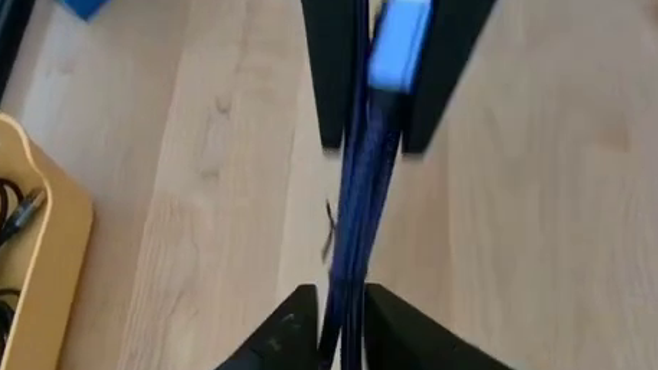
Q: How much should the claw move across and up or down to aim at the blue plug located at x=399, y=33 (cm)? Just the number. Count right and down as positive.
A: (0.9, -6.1)
Q: how far from the braided stretch located at x=343, y=278 are the gripper tips right now
I need it in cm. Just the number.
A: 1.5
